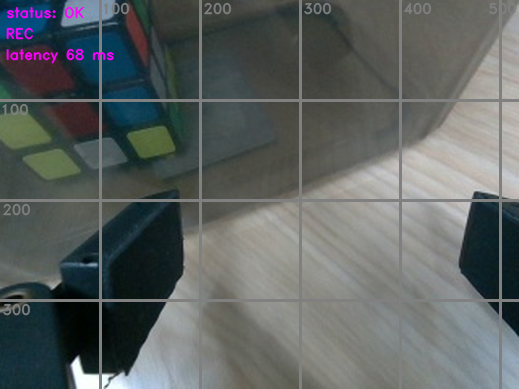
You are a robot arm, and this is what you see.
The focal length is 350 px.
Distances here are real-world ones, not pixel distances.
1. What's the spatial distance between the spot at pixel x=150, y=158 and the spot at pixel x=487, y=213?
3.4 inches
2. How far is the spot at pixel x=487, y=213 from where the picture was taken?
3.1 inches
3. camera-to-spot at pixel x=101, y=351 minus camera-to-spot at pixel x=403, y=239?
-2.1 inches
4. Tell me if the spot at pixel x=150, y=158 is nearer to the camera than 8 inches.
yes
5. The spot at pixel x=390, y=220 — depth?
4.9 inches
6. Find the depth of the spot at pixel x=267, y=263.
4.8 inches
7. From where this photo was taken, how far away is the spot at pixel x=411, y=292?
4.3 inches
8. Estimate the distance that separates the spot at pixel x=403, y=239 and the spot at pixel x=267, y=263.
1.9 inches
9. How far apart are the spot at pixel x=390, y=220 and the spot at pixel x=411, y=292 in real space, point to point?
1.1 inches
